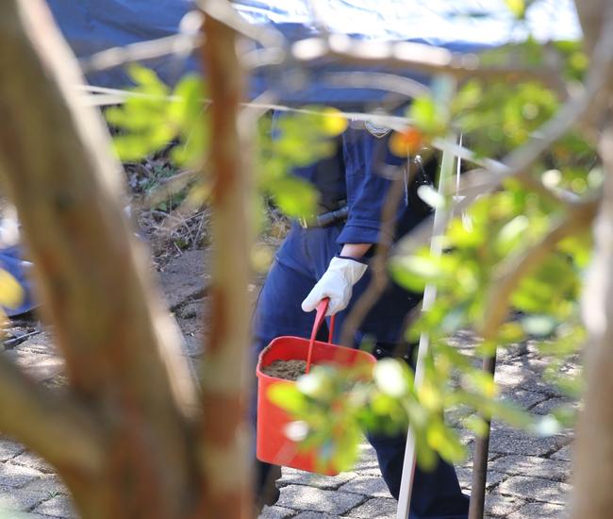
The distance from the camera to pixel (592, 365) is 1.90 m.
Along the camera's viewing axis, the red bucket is 3.53 m out.
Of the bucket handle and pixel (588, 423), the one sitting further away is the bucket handle.
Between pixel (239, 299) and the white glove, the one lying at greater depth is the white glove.
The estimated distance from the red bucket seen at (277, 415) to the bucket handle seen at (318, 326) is 0.23 m.
